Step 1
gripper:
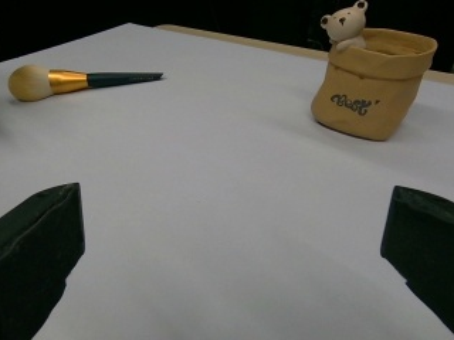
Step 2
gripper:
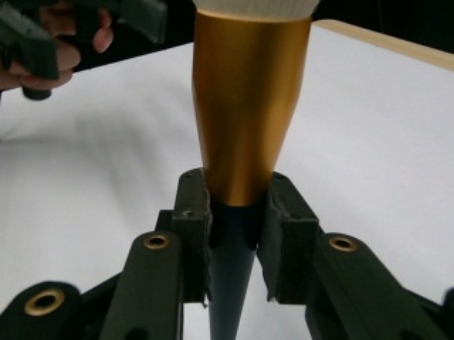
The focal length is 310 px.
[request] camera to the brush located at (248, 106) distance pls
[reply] 63 millimetres.
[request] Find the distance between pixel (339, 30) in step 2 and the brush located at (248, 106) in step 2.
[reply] Roughly 579 millimetres.
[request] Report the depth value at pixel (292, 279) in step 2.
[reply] Roughly 75 millimetres from the viewpoint.
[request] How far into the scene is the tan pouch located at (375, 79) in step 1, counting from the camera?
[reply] 253 millimetres or so.
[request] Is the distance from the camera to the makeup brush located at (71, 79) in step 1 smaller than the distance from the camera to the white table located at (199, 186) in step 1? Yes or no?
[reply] no
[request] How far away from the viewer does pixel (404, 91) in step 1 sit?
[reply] The depth is 256 millimetres.
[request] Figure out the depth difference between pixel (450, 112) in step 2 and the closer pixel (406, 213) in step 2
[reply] Around 89 millimetres, I think.
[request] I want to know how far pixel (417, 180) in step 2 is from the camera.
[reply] The camera is 251 millimetres from pixel (417, 180) in step 2.
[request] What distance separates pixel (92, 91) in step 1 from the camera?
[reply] Maybe 390 millimetres.
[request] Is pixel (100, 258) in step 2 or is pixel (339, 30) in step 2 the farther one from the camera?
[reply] That's pixel (339, 30) in step 2.
